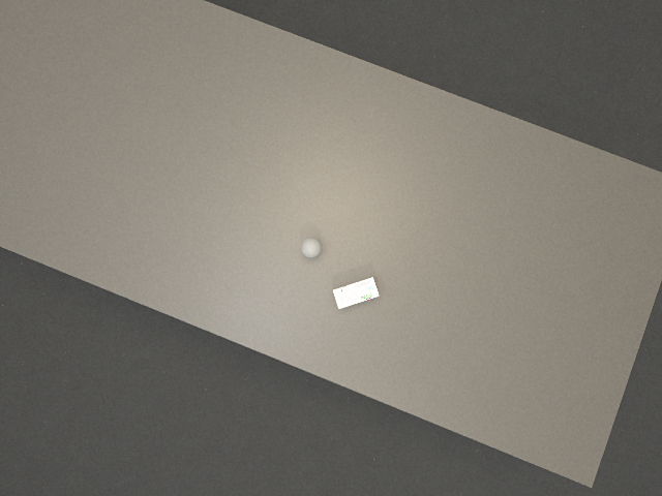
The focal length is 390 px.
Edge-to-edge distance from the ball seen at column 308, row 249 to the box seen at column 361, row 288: 0.08 metres
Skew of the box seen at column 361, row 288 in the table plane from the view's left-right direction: 18°
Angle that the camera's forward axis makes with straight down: 4°
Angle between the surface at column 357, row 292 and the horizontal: 0°
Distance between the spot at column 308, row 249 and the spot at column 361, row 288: 0.13 metres
